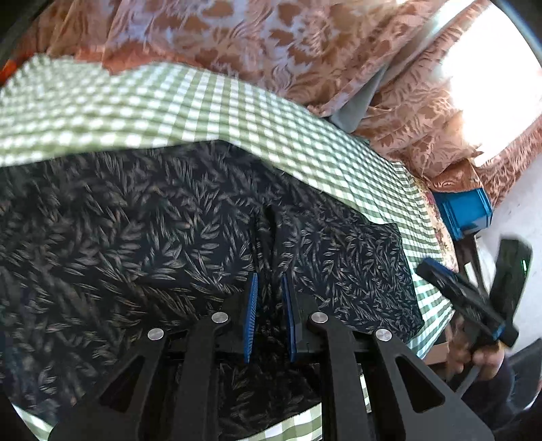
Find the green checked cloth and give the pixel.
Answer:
[203, 102]

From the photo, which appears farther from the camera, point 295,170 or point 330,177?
point 330,177

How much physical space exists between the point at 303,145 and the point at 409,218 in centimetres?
35.8

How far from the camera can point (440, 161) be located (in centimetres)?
58.5

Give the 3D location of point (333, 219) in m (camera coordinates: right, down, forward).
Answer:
(0.071, -0.008, 0.233)

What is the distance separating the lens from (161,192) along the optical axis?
0.145 m

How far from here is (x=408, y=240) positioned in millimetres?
402

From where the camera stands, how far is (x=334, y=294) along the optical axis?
0.173m

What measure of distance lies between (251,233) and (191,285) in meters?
0.069

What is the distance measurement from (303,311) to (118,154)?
0.178 m

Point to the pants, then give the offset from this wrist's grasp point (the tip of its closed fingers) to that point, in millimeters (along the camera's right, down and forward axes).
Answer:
[142,237], offset (-86, -27, -9)

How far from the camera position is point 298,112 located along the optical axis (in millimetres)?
390

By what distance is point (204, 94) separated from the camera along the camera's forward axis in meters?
0.265

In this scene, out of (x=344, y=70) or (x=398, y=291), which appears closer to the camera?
(x=398, y=291)

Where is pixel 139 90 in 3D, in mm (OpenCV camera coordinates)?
(-182, -188, 199)

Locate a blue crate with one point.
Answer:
[464,210]

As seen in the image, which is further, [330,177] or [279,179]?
[330,177]

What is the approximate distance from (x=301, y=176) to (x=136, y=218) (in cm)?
21.2

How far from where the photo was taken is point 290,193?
0.696ft

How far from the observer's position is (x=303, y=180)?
0.272m
